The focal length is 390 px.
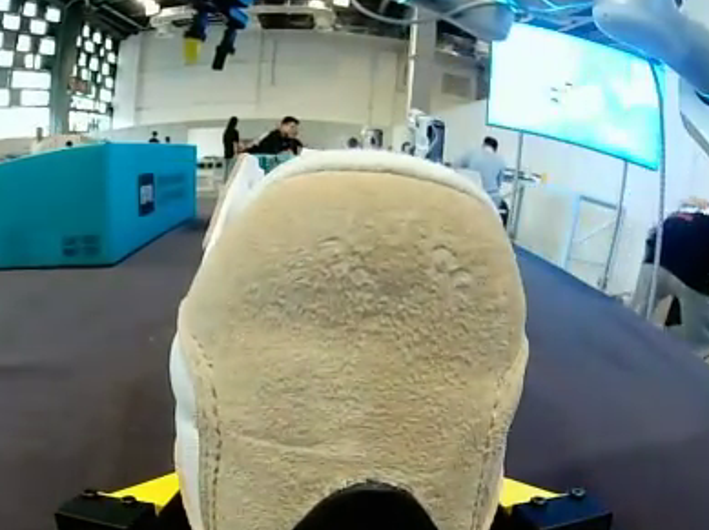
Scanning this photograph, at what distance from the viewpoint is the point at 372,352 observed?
63mm

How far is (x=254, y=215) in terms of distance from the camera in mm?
65

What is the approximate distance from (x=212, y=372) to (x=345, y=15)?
7.246m

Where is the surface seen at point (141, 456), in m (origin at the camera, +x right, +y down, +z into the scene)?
(-0.091, 0.078, 0.130)

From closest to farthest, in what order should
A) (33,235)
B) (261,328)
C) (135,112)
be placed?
(261,328), (33,235), (135,112)

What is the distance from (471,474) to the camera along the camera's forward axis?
63mm

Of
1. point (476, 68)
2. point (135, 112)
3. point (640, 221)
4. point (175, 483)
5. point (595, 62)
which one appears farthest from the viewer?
point (135, 112)

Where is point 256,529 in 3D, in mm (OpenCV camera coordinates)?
(-18, 47, 56)

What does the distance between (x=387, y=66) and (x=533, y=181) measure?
367.2 centimetres

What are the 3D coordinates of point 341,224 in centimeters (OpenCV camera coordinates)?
(-0.2, -0.7, 6.4)

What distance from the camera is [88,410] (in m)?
0.150

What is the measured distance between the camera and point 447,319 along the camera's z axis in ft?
0.212

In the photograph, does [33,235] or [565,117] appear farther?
[565,117]

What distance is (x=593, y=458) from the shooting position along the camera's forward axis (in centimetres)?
15.3

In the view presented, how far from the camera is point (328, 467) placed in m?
0.059

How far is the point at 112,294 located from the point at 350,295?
31.9 cm

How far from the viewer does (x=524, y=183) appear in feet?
12.442

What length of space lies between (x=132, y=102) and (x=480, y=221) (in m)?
7.604

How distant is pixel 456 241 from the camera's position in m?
0.066

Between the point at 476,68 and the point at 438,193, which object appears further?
the point at 476,68

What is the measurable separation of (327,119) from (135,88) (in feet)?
11.762

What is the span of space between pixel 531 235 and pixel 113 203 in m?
4.330
